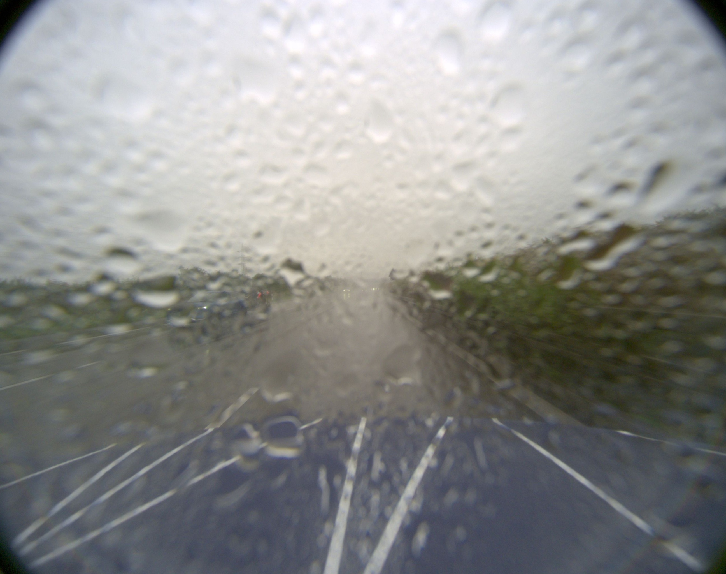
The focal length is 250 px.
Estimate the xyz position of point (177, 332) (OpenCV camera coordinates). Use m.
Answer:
(-7.87, 1.79, 10.75)

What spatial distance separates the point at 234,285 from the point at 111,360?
31.9m

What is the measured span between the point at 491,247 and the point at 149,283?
2745 cm

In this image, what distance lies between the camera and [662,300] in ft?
10.3

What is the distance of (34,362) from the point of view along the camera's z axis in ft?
21.6

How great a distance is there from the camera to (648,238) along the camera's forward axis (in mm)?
3500

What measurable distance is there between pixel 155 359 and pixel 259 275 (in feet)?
142

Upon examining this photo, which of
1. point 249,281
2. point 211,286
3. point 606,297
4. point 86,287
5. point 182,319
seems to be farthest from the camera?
point 249,281

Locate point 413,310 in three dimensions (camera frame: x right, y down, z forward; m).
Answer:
(3.00, 1.24, 15.63)

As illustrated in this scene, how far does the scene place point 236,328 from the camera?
13.4 m

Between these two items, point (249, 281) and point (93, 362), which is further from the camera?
point (249, 281)

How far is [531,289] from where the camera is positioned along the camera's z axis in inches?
185

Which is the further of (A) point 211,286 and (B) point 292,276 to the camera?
(B) point 292,276

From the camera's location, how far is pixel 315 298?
97.8 feet

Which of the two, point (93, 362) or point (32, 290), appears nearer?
point (93, 362)

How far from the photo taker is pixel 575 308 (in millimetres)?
3577

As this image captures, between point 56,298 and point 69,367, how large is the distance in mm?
15369

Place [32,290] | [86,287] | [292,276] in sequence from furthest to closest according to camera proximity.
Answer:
1. [292,276]
2. [86,287]
3. [32,290]

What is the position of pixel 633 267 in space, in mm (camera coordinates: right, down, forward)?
(3825, -319, 3618)

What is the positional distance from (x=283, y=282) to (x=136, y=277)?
118ft

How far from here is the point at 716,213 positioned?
2087cm

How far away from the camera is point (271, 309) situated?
1796 centimetres

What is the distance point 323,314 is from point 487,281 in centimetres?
1243
